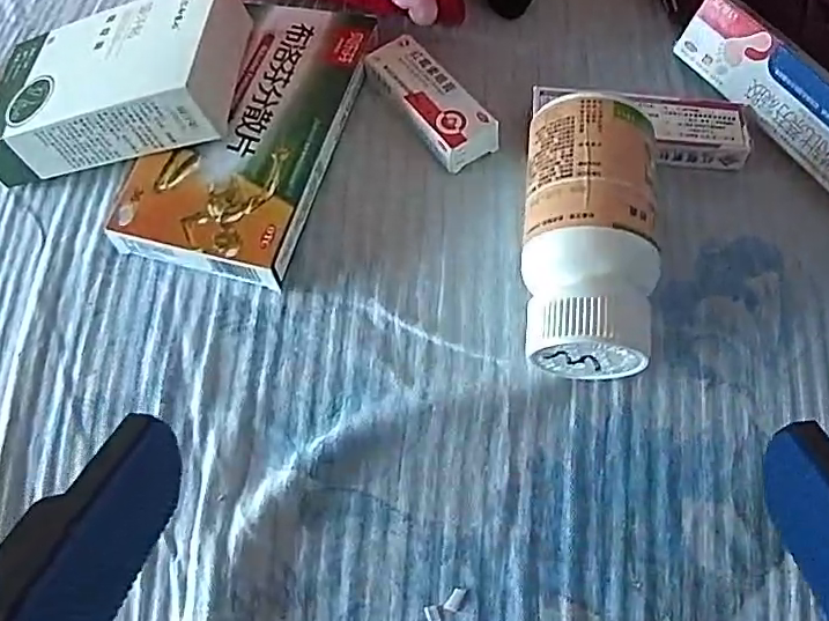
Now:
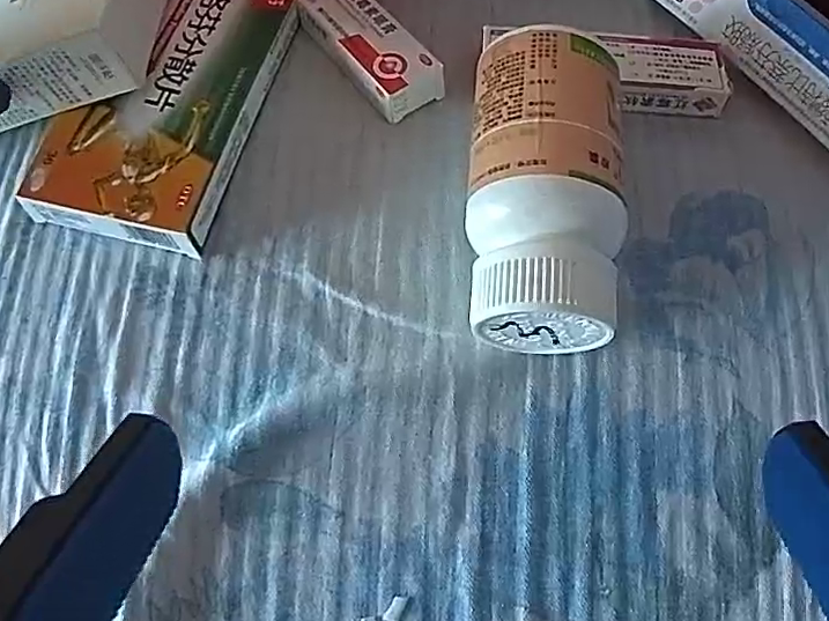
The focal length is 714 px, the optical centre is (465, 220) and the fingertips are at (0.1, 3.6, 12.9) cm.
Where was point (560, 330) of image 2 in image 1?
[602, 358]
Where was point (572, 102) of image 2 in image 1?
[615, 162]
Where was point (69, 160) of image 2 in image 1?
[156, 198]
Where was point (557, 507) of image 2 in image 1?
[597, 510]
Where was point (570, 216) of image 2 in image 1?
[612, 262]
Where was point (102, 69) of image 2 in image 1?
[187, 120]
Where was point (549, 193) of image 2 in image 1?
[595, 242]
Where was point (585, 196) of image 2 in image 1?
[625, 244]
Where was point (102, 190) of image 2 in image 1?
[189, 227]
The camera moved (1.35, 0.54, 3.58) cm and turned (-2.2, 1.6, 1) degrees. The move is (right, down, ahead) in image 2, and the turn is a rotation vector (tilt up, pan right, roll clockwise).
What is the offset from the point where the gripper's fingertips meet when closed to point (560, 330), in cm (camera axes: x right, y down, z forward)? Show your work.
In image 1: (602, 358)
Lens distortion: too large to triangulate
Estimated depth: about 21.1 cm
Right of the camera = (x - centre x) * depth / focal length = (560 - 465) * 21.1 / 714 = 2.8 cm
Down from the camera = (y - centre y) * depth / focal length = (330 - 220) * 21.1 / 714 = 3.3 cm
Offset = (right, down, depth) - fingertips = (2.8, 3.3, 21.1) - (0.1, 3.6, 12.9) = (2.7, -0.3, 8.2) cm
If I closed now, would that point be between the fingertips? no
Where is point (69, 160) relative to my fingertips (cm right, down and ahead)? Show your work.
In image 1: (156, 198)
Lens distortion: too large to triangulate
Estimated depth: about 25.0 cm
Right of the camera: about -15.6 cm
Down from the camera: about -2.4 cm
Offset = (right, down, depth) - fingertips = (-15.6, -2.4, 25.0) - (0.1, 3.6, 12.9) = (-15.7, -6.0, 12.1) cm
If I closed now, would that point be between the fingertips? no
